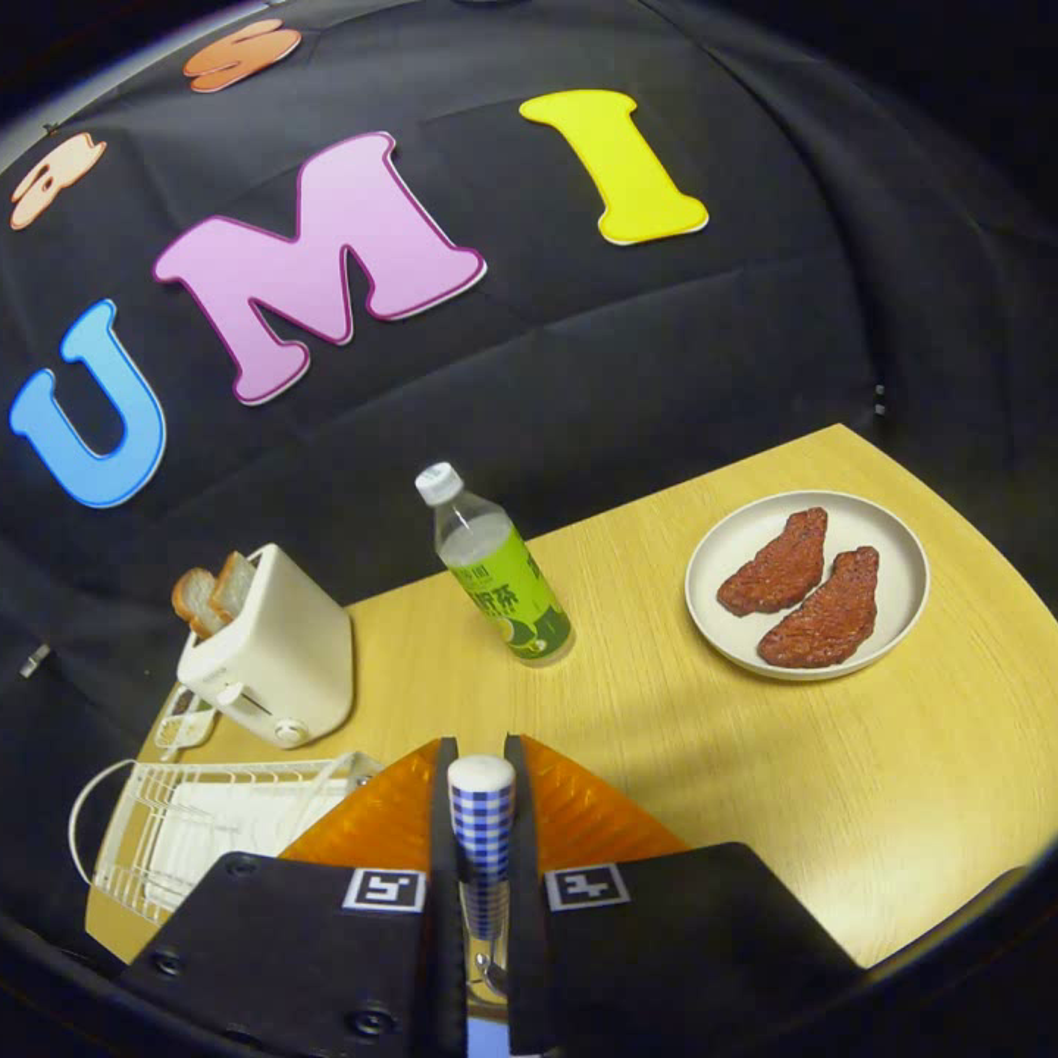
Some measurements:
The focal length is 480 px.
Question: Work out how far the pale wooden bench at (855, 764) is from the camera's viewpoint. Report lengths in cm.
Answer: ~19.6 cm.

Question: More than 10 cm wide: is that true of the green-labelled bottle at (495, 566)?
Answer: Nope.

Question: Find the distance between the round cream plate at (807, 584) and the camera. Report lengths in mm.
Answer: ~305 mm.

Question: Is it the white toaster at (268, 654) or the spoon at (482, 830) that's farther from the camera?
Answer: The white toaster.

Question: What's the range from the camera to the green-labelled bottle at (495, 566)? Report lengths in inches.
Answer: ~12.8 in.

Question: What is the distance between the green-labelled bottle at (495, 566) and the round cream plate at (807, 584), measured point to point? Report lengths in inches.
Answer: ~9.4 in.

